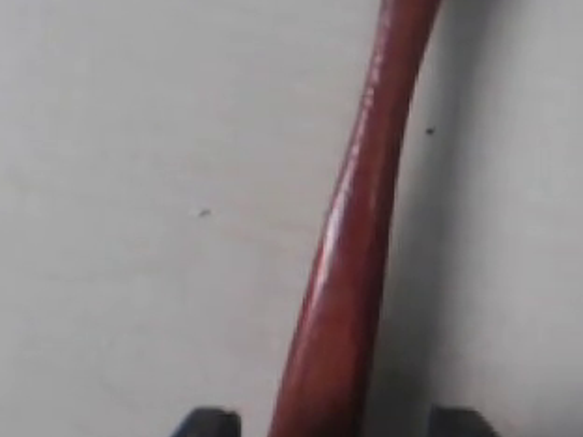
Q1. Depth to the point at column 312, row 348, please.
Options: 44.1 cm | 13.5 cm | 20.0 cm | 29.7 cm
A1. 13.5 cm

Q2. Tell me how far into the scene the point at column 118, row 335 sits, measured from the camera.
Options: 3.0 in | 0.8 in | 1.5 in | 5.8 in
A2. 5.8 in

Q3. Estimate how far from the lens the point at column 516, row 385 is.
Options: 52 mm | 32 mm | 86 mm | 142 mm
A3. 142 mm

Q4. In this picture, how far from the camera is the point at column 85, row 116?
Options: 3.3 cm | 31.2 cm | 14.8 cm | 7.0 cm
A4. 14.8 cm

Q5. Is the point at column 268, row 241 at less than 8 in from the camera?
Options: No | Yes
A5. Yes

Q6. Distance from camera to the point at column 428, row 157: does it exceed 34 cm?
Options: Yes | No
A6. No

